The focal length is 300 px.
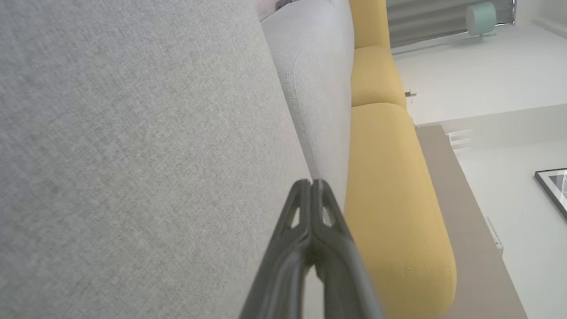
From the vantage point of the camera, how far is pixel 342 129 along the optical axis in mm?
1033

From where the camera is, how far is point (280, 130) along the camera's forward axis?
37.3 centimetres

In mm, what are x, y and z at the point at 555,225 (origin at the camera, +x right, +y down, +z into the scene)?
(1388, 336, 1377)

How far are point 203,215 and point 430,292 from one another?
2.871ft

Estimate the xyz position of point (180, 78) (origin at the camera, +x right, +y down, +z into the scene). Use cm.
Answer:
(-6.8, -5.3, 20.3)

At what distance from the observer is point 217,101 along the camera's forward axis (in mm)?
241

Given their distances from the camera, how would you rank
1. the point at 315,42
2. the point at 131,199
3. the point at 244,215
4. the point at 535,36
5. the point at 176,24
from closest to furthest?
the point at 131,199 < the point at 176,24 < the point at 244,215 < the point at 315,42 < the point at 535,36

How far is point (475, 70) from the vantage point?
8.118 feet

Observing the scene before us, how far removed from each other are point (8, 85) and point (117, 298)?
0.332 feet

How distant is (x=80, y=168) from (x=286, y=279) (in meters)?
0.116

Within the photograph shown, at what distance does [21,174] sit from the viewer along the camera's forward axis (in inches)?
4.58

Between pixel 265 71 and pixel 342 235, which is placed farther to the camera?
pixel 265 71

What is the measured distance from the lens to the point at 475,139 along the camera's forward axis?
1994 mm

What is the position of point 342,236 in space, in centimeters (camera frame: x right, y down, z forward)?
(1.5, 2.0, 7.6)

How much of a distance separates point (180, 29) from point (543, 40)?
3.673 m

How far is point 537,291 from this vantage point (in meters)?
1.158

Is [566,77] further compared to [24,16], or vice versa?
[566,77]

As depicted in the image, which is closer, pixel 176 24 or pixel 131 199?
pixel 131 199

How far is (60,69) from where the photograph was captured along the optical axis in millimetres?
133

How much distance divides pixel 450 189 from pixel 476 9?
249.4 centimetres

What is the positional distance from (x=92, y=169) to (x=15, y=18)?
0.066 metres

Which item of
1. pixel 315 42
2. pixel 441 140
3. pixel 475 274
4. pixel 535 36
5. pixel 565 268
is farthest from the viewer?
pixel 535 36

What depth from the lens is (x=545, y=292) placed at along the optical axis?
1.145 metres
